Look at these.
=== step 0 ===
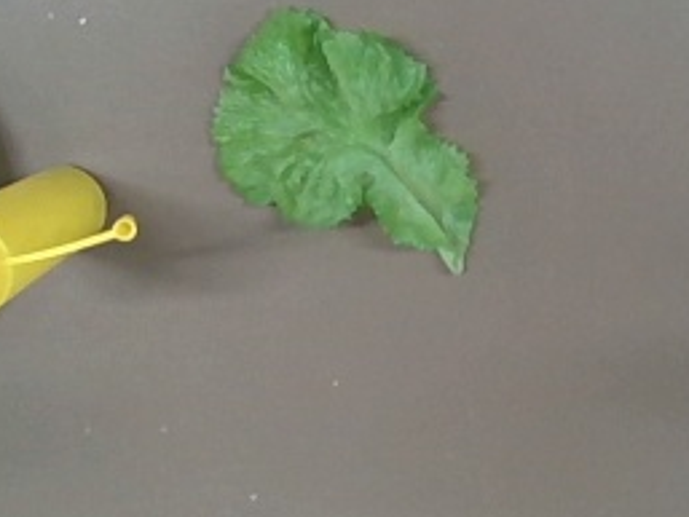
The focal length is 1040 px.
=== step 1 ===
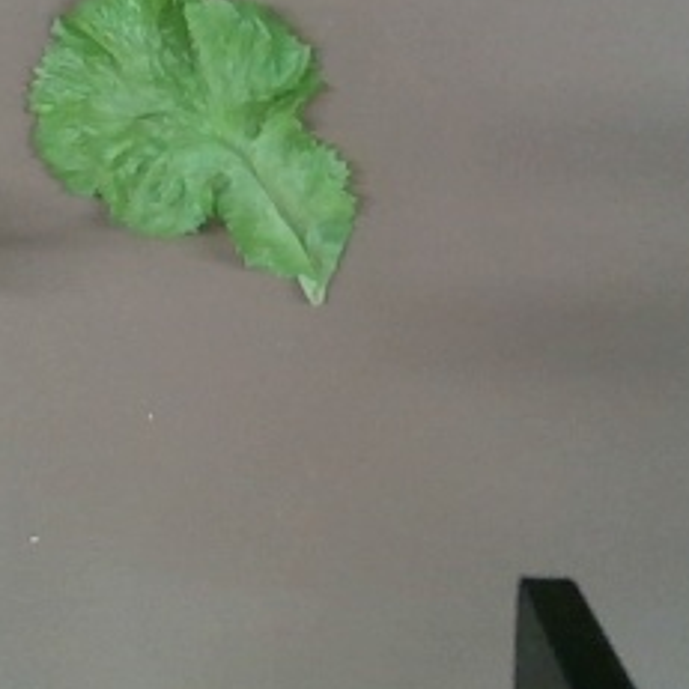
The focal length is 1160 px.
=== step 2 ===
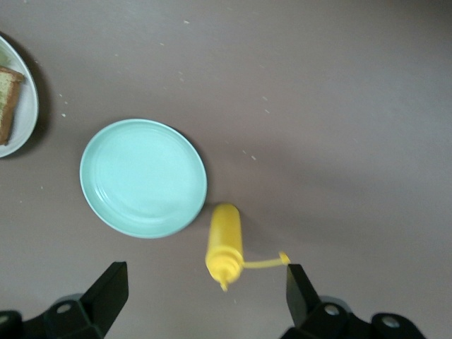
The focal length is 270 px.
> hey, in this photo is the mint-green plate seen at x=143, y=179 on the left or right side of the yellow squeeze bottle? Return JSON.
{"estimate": "left"}
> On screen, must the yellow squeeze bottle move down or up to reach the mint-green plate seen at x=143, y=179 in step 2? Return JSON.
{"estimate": "up"}
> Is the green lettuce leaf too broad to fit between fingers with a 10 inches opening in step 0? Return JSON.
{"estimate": false}
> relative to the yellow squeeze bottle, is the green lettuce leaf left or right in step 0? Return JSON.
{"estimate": "right"}
